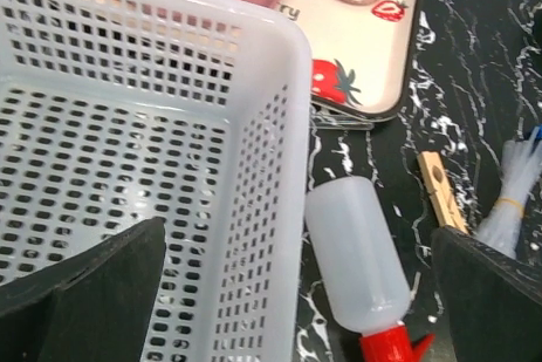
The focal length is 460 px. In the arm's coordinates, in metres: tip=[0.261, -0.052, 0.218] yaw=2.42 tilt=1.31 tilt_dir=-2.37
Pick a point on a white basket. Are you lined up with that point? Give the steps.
White basket: at (164, 2)
Going straight down, the gripper lands at: (237, 308)
Offset right in the picture ~ -0.069 m
Offset up in the picture ~ 0.192 m
Picture right, in the arm's axes = (cos(yaw), sin(yaw)) = (cos(2.42), sin(2.42)) = (-0.751, 0.661)
Picture up, in the arm's axes = (-sin(yaw), cos(yaw)) = (-0.661, -0.751)
Move = offset right * picture right + offset up * picture up = -0.069 * (-0.751, 0.661) + 0.192 * (-0.661, -0.751) = (-0.075, -0.190) m
Goal = tip + move = (0.261, -0.052) + (-0.075, -0.190) = (0.186, -0.242) m
Length of the move = sqrt((-0.075)**2 + (-0.190)**2) = 0.204 m
Lined up (within 0.02 m)? 0.204 >= 0.02, so no
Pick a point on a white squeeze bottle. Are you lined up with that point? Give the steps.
White squeeze bottle: at (357, 260)
Going straight down, the gripper lands at: (237, 308)
Offset right in the picture ~ 0.085 m
Offset up in the picture ~ 0.039 m
Picture right, in the arm's axes = (cos(yaw), sin(yaw)) = (cos(2.42), sin(2.42)) = (-0.751, 0.661)
Picture up, in the arm's axes = (-sin(yaw), cos(yaw)) = (-0.661, -0.751)
Move = offset right * picture right + offset up * picture up = 0.085 * (-0.751, 0.661) + 0.039 * (-0.661, -0.751) = (-0.090, 0.027) m
Goal = tip + move = (0.261, -0.052) + (-0.090, 0.027) = (0.171, -0.025) m
Length of the move = sqrt((-0.090)**2 + 0.027**2) = 0.094 m
Lined up (within 0.02 m)? 0.094 >= 0.02, so no
